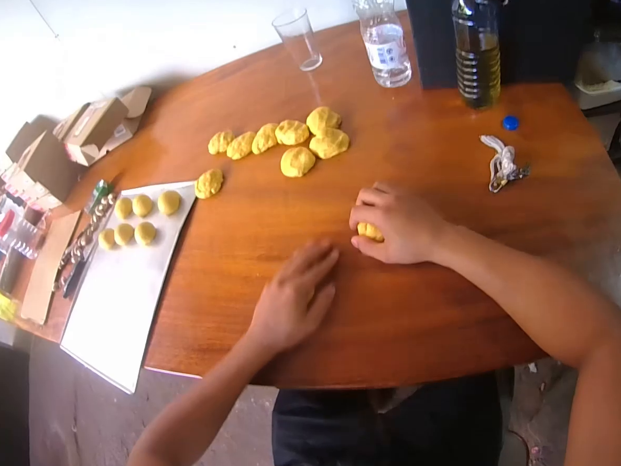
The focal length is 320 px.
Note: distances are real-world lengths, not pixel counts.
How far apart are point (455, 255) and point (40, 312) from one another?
1.014m

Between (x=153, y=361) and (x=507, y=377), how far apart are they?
2.029 feet

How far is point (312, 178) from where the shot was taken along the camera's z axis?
543mm

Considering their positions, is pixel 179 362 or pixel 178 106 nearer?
pixel 179 362

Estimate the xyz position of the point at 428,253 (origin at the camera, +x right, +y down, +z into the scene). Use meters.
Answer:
(0.139, 0.026, 0.367)

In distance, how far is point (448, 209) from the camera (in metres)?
0.401

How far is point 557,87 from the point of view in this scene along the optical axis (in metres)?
0.450

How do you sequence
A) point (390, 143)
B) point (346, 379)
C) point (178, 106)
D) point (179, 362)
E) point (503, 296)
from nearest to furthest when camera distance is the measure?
point (503, 296), point (346, 379), point (179, 362), point (390, 143), point (178, 106)

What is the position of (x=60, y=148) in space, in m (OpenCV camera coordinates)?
(-0.997, -0.302, 0.962)

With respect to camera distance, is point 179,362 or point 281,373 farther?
point 179,362

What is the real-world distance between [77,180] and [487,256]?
1.286 m

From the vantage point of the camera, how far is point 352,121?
0.585 metres

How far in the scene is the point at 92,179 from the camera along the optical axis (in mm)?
954

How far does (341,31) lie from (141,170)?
690mm

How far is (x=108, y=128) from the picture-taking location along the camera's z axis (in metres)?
0.837

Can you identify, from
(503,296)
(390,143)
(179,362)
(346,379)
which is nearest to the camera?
(503,296)

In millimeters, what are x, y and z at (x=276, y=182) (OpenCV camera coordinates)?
(-60, -90, 567)

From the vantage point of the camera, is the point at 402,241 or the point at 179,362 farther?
the point at 179,362

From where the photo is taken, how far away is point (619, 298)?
235 mm

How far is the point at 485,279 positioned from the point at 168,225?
1.880ft

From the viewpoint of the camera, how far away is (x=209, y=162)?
0.701m

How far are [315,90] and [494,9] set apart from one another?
1.532 ft

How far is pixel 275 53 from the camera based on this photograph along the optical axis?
2.758 ft
